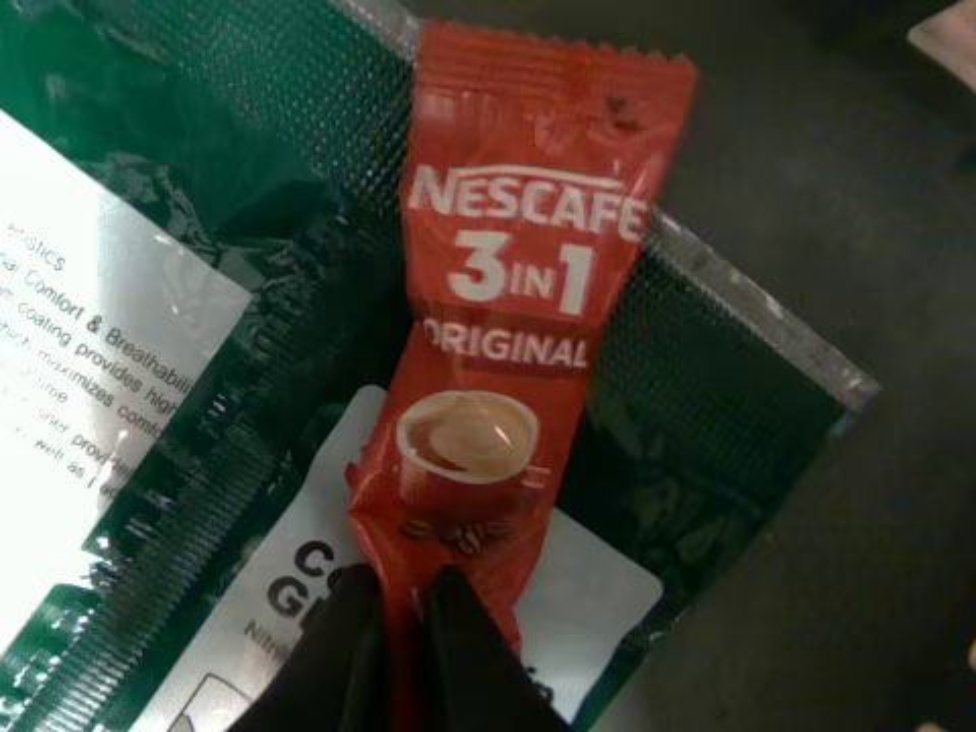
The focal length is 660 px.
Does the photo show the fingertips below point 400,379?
Yes
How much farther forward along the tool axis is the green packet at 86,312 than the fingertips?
1.8 cm
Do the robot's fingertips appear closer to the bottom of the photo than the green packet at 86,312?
Yes
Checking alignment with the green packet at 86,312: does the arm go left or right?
Left
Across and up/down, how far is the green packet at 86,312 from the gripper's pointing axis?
4.4 cm left, then 3.8 cm up
